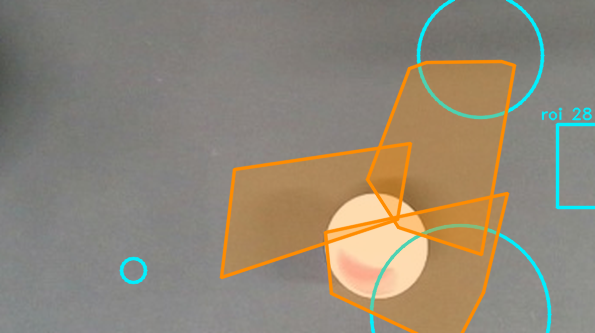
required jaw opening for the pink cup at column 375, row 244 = 80 mm
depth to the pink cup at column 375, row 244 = 541 mm
